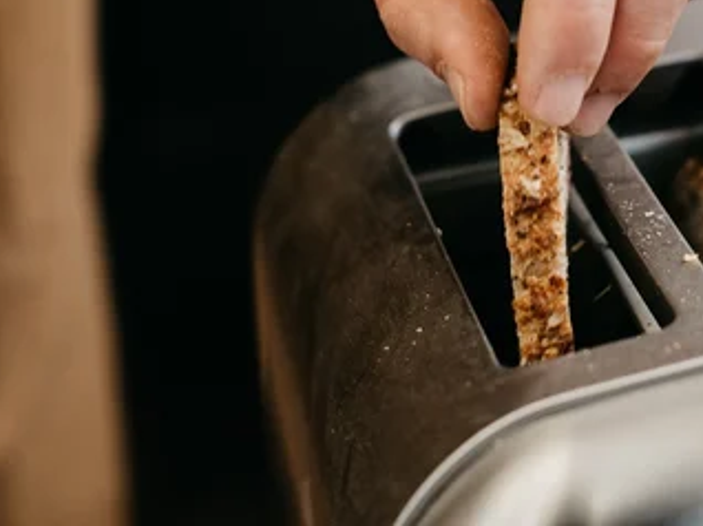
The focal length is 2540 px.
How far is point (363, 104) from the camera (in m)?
0.601
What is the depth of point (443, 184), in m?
0.585
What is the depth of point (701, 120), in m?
0.597
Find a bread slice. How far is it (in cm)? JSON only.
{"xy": [536, 228], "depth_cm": 50.7}
